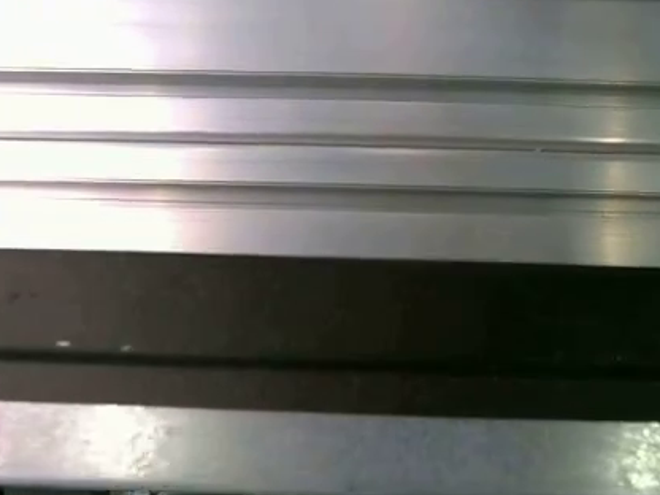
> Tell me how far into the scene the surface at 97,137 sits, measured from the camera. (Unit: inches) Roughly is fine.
9 in
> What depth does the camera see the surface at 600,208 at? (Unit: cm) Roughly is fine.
22 cm
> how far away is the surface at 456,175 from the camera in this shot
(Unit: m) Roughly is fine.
0.22 m
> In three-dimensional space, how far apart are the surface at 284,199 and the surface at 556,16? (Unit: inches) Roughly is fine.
5 in
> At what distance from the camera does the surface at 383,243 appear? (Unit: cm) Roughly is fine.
22 cm
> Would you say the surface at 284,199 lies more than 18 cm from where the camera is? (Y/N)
Y
